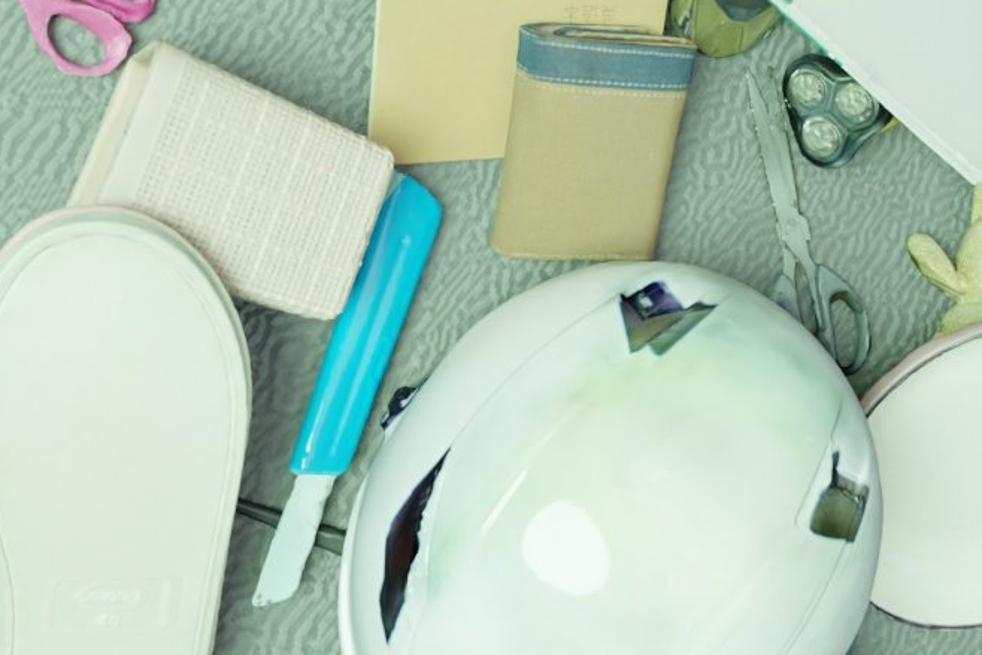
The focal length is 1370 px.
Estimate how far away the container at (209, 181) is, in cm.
58.4
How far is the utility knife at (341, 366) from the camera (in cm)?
62.5
